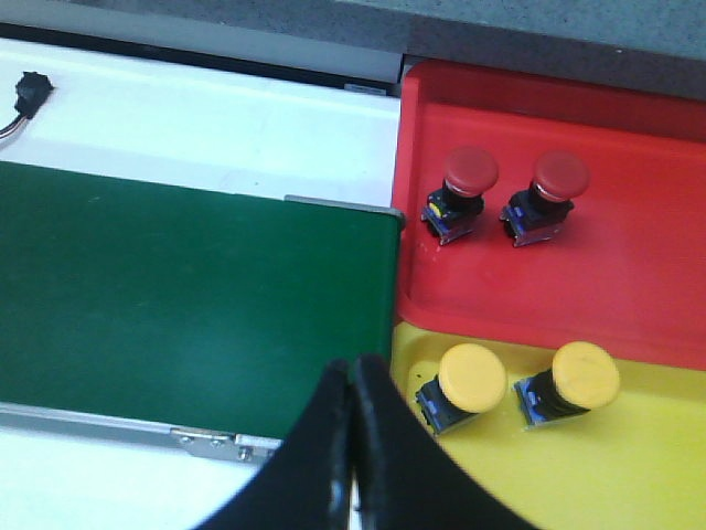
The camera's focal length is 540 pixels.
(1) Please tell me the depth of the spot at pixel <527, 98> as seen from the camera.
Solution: 18.8 inches
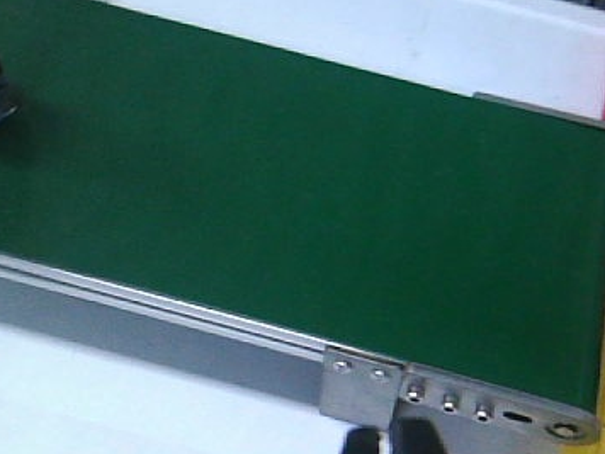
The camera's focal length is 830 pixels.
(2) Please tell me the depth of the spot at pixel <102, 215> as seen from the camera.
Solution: 14.3 inches
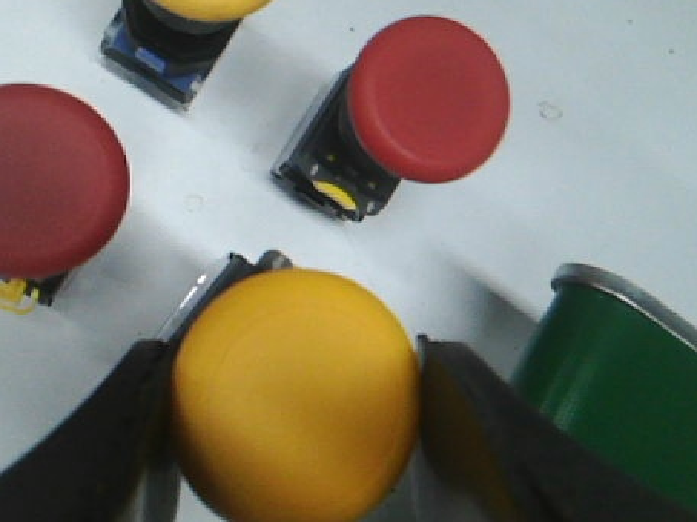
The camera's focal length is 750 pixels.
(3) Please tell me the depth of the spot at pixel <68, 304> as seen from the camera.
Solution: 8.3 inches
